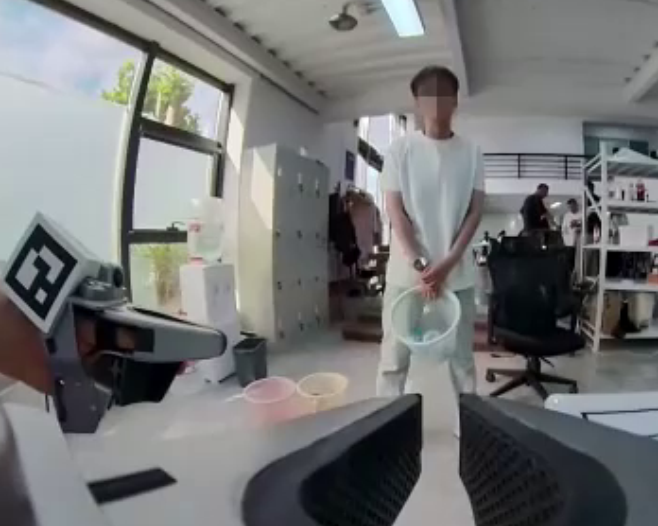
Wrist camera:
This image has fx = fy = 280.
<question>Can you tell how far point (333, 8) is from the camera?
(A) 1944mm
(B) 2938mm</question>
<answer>A</answer>
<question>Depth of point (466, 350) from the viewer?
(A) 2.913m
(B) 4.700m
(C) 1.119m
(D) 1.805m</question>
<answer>C</answer>
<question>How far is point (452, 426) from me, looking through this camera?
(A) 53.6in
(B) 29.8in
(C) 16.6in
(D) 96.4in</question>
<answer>A</answer>
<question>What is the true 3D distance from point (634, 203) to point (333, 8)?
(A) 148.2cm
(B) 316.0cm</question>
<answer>B</answer>
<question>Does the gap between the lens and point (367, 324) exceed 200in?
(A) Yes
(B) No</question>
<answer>B</answer>
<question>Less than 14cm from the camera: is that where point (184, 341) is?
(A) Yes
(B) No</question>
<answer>B</answer>
